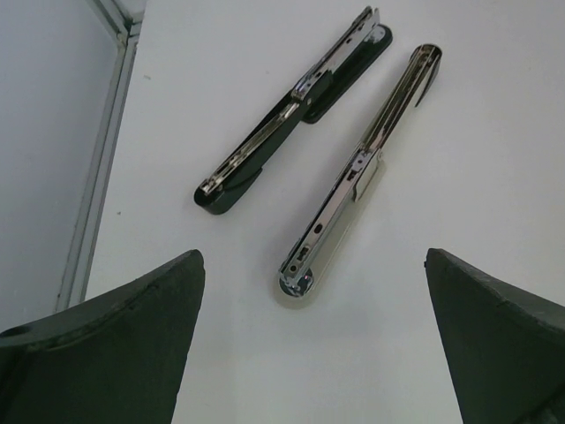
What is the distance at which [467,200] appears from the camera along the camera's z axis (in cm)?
30.6

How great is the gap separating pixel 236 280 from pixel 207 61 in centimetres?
28.9

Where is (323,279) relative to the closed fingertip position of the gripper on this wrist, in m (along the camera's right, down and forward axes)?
(0.021, 0.036, 0.156)

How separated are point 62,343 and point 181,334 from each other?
0.194 feet

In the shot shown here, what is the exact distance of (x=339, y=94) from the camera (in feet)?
1.289

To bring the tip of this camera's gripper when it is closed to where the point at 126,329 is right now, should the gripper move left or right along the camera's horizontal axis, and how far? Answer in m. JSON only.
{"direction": "left", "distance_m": 0.049}

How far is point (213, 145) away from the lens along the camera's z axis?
1.325 feet

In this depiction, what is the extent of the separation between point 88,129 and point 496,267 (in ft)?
1.579

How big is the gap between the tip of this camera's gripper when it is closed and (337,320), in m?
0.154

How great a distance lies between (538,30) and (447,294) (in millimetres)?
401

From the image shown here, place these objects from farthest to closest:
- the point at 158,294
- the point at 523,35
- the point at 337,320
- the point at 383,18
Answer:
the point at 383,18
the point at 523,35
the point at 337,320
the point at 158,294

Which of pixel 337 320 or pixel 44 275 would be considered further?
pixel 44 275

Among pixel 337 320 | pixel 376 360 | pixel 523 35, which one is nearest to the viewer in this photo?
pixel 376 360

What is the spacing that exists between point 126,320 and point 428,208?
0.273m

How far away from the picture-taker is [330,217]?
29.9 cm

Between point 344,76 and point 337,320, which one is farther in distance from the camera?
point 344,76

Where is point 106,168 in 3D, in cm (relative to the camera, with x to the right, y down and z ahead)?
(-19.7, -4.9, 44.9)

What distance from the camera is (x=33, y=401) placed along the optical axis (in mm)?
64

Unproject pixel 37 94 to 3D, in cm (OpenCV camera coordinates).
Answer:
(-25.7, -12.3, 42.6)

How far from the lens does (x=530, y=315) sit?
0.077 metres

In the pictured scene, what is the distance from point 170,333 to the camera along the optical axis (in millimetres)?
118

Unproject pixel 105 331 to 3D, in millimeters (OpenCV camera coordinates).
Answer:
(-37, 25, 84)

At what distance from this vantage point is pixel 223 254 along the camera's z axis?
1.108 ft

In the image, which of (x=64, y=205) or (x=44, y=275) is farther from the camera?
(x=64, y=205)

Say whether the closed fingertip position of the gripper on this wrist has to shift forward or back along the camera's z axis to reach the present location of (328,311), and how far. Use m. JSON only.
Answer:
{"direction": "forward", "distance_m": 0.142}

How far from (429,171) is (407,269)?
9.5cm

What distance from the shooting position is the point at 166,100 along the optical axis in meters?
0.457
